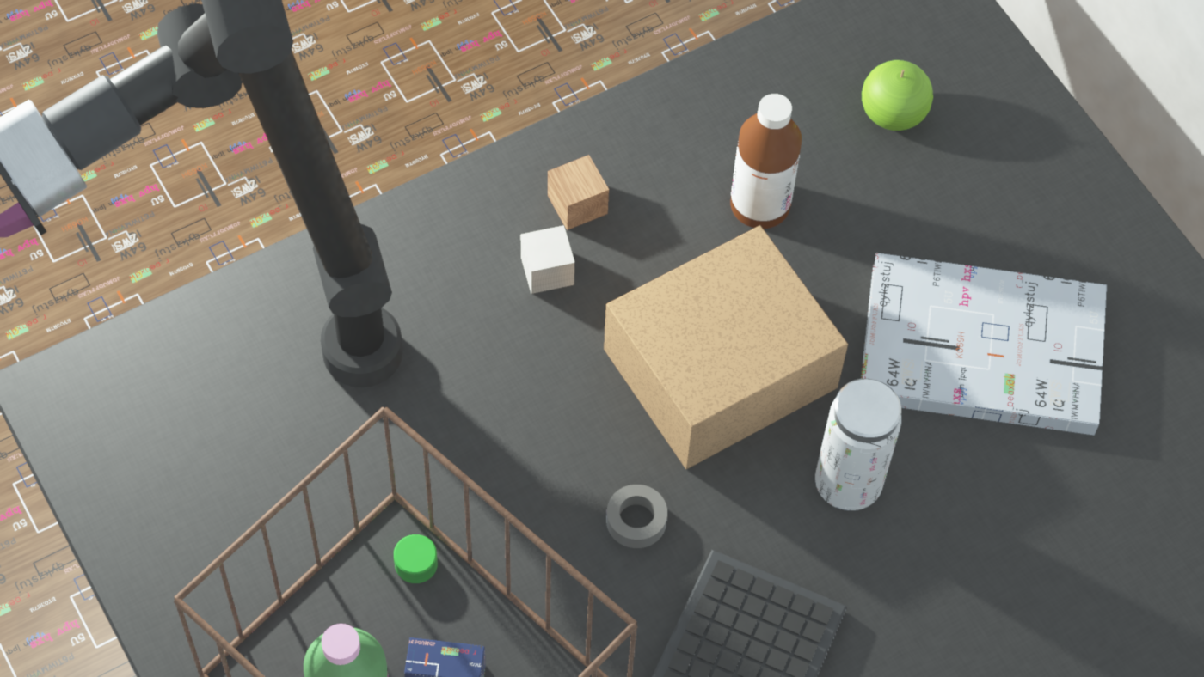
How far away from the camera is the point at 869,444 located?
6.814 feet

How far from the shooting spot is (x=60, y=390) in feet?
7.326

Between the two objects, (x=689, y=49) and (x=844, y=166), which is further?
(x=689, y=49)

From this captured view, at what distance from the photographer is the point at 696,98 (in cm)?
240.9

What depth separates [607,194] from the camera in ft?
7.577

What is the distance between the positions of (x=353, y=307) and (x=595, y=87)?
1490 mm

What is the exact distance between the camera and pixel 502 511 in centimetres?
199.3

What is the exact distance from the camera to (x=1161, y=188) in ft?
8.386

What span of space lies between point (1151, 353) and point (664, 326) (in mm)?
473

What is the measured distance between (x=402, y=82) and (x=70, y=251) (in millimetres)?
542

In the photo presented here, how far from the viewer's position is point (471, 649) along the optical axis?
6.797ft

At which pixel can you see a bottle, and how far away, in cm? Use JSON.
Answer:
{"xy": [766, 164], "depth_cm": 223.8}

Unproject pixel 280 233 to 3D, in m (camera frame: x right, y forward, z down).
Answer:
(-0.454, 3.418, -0.149)

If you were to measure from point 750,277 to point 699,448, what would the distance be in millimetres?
165

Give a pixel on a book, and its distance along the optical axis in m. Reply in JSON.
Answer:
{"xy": [986, 343], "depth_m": 2.257}

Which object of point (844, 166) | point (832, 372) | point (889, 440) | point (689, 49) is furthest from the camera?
point (689, 49)

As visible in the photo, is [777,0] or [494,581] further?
[777,0]

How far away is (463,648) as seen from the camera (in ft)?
6.797

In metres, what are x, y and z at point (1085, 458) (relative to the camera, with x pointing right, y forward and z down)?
(0.445, 2.225, 0.110)
